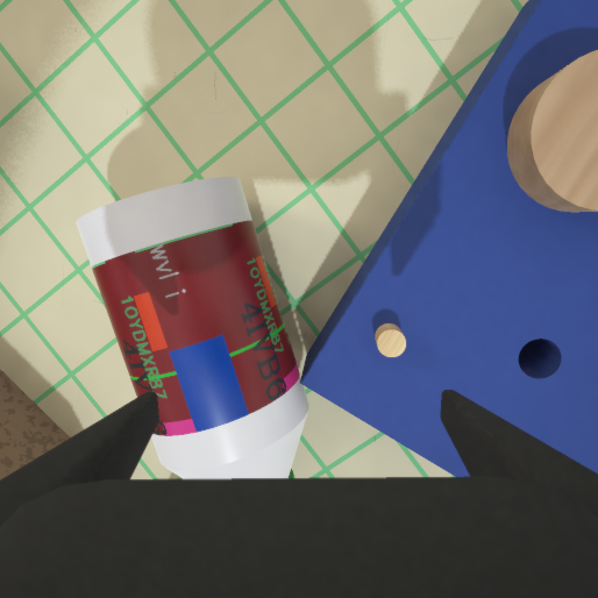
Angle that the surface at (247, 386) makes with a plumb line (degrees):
56°
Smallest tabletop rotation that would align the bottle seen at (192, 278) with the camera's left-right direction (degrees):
73°
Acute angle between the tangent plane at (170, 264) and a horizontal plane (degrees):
12°
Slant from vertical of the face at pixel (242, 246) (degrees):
25°
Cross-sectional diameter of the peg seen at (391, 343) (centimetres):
0.9 centimetres
